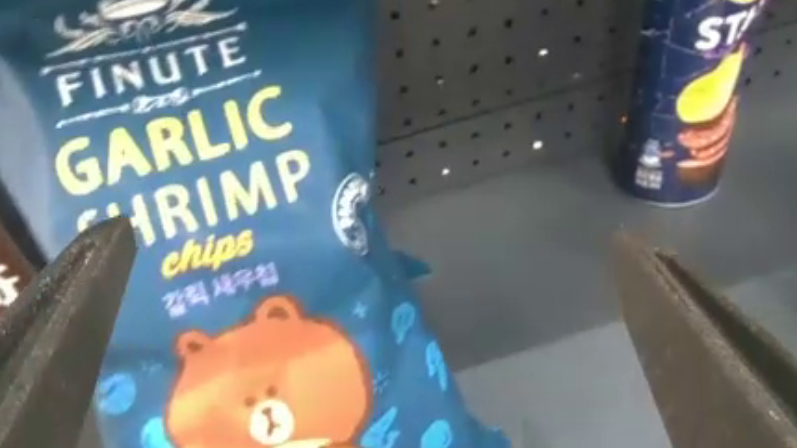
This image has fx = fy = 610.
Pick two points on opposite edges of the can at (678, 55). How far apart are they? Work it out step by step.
Physical size ≈ 6.0 cm
Edge pixels: (641, 44), (741, 75)
Size in the image = √((741 − 641)² + (75 − 44)²) = 105 px
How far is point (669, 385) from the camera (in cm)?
9.6
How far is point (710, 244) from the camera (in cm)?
38.3
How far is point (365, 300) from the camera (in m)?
0.240
